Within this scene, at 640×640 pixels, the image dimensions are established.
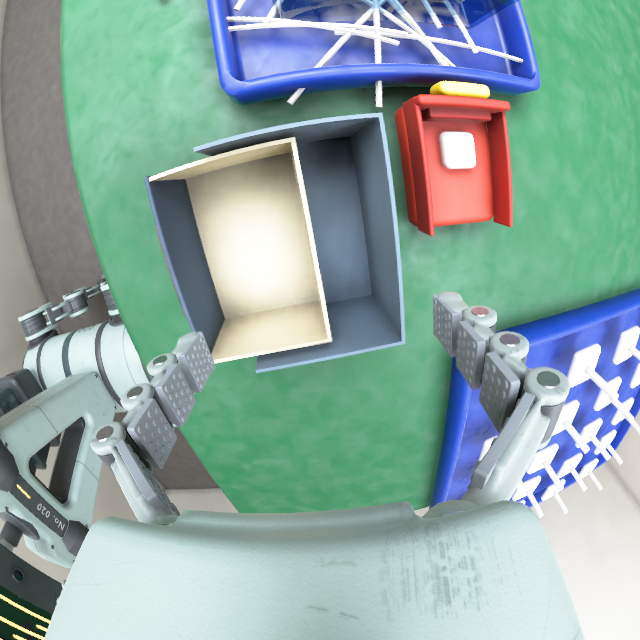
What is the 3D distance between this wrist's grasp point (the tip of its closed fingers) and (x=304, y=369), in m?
0.248

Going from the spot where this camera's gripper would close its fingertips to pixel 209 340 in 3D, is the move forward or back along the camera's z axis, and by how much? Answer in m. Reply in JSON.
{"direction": "forward", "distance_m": 0.125}

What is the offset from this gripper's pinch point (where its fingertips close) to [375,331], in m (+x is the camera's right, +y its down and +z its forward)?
(0.052, 0.004, 0.125)

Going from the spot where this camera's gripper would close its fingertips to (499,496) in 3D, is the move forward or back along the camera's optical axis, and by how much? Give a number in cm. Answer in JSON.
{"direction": "back", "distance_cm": 9.8}

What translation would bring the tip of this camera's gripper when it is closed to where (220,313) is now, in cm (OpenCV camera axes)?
(-10.9, -1.3, 17.5)

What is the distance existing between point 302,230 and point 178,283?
138 millimetres

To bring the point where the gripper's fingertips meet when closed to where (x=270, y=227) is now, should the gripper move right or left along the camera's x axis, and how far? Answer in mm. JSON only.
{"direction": "left", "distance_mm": 49}

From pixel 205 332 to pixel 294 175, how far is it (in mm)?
174

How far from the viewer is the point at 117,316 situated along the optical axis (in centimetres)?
61.5

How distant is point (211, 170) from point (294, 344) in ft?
0.612

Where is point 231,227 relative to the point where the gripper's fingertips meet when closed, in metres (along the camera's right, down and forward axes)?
(-0.090, -0.101, 0.145)

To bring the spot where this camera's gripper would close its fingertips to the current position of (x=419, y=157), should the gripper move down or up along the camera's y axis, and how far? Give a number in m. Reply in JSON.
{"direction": "up", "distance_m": 0.150}

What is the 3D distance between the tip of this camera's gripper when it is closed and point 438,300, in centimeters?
6.0

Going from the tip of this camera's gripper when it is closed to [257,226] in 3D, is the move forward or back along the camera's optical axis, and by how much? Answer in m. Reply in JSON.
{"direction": "forward", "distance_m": 0.147}

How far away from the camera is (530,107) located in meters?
0.254

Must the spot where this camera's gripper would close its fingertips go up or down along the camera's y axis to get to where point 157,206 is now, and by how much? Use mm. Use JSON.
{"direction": "up", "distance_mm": 93}

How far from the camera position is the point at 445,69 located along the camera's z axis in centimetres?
20.0

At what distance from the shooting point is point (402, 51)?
0.721 ft

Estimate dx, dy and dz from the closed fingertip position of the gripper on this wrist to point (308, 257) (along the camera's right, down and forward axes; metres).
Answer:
(-0.011, -0.072, 0.167)

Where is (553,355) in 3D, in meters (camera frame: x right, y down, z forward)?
(0.409, 0.062, 0.422)
